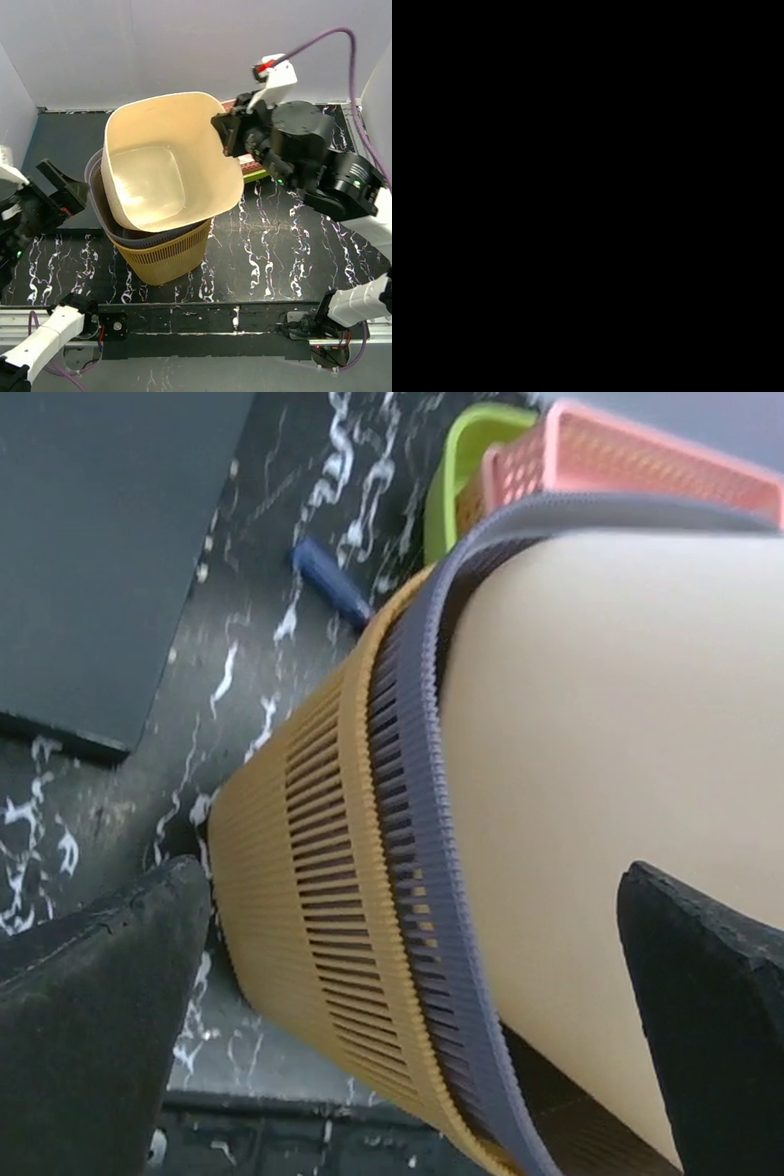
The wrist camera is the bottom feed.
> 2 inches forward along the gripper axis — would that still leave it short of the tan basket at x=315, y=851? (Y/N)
Y
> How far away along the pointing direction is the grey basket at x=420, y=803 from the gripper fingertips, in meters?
Roughly 0.053 meters
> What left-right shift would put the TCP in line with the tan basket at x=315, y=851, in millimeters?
Left: 41 millimeters
